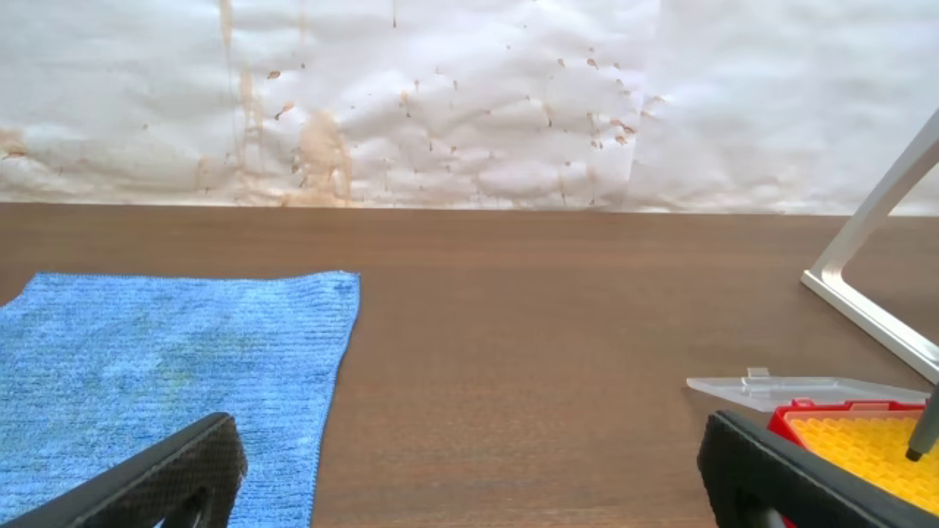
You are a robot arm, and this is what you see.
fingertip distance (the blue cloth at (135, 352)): 0.359m
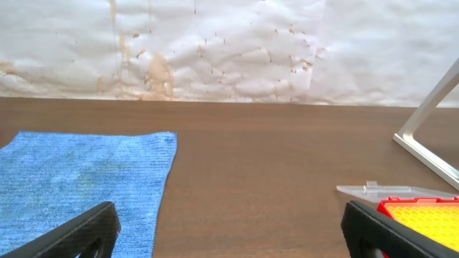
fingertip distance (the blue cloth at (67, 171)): 0.355m
